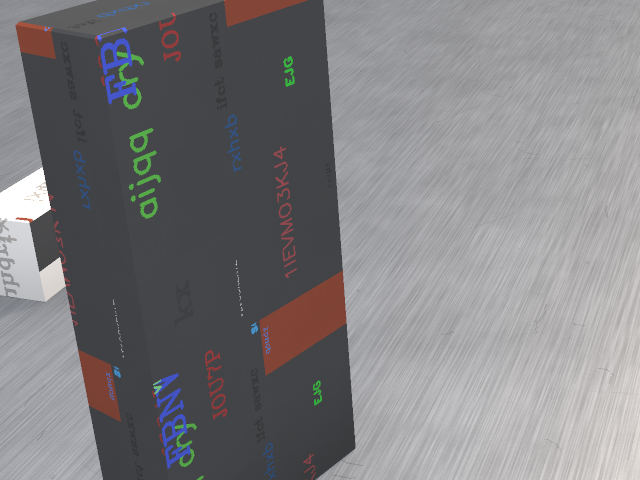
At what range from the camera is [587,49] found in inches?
33.51

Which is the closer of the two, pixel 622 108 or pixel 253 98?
pixel 253 98

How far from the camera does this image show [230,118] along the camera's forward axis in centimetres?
31.4

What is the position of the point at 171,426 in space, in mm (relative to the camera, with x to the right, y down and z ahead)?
(-44, 55, 324)

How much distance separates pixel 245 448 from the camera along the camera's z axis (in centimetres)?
35.3

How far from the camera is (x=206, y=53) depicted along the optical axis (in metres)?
0.301

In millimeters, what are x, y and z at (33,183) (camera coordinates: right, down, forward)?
(-145, -29, 554)

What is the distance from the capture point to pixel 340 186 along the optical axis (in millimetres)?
634

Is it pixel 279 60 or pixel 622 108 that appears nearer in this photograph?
pixel 279 60

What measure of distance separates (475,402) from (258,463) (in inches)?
4.09

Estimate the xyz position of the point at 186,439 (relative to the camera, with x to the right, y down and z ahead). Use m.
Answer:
(-0.040, 0.060, 0.330)

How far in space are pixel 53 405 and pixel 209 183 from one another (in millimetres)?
174

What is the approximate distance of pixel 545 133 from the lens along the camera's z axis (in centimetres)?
68.9

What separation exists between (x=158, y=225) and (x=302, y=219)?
0.061 meters

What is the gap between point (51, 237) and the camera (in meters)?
0.526

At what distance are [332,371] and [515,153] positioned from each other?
0.319 m

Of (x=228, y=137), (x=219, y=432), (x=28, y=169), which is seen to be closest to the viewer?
(x=228, y=137)

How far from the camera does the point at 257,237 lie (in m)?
0.334

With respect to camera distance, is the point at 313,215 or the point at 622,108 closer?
the point at 313,215

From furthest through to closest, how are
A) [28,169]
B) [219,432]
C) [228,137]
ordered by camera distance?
[28,169] → [219,432] → [228,137]

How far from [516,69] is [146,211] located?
1.862ft

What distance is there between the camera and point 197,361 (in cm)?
32.6

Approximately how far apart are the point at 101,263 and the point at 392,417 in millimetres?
155
